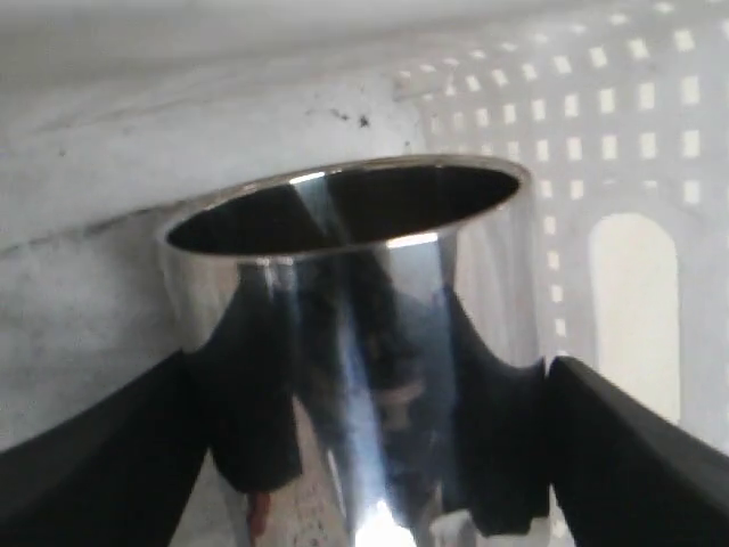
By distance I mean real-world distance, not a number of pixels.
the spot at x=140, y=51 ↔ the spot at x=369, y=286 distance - 0.071 m
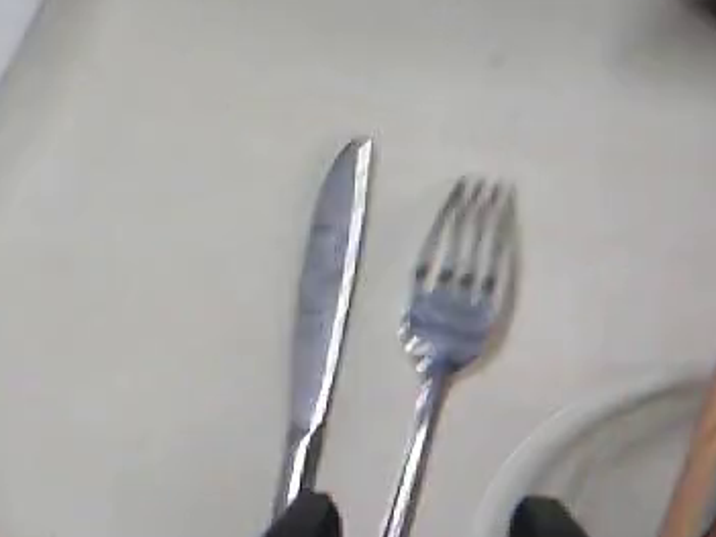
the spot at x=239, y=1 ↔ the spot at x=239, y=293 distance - 0.102 m
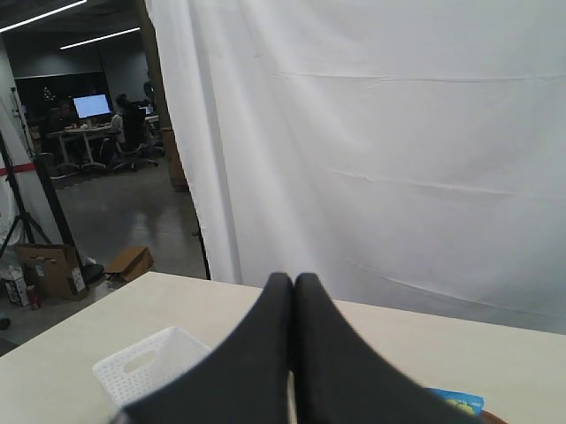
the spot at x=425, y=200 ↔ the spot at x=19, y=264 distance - 2.820 m
